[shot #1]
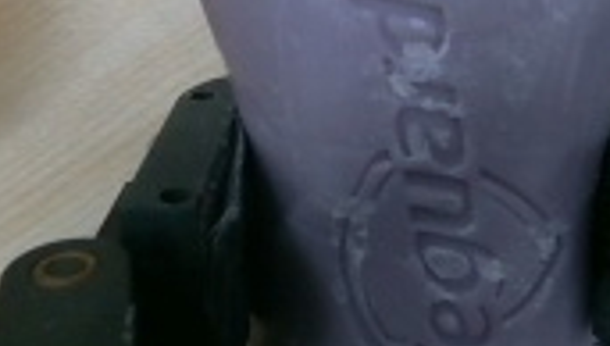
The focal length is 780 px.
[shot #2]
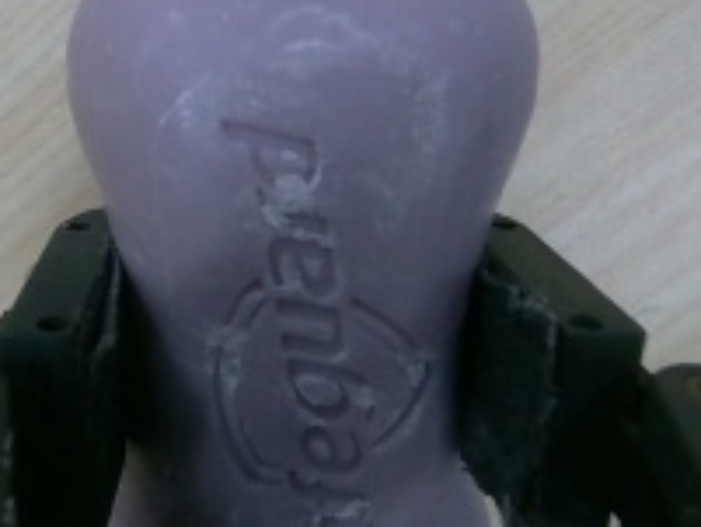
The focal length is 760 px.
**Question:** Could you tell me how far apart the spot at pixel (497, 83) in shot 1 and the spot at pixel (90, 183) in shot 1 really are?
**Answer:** About 11.8 cm

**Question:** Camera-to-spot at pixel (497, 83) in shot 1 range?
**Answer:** About 6.9 cm

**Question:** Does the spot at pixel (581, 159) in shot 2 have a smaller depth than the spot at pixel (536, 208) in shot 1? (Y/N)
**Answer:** N

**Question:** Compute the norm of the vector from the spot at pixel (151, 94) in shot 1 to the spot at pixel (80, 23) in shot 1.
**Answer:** About 2.1 cm

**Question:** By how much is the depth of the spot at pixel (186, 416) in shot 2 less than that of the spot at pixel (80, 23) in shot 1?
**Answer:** 8.4 cm

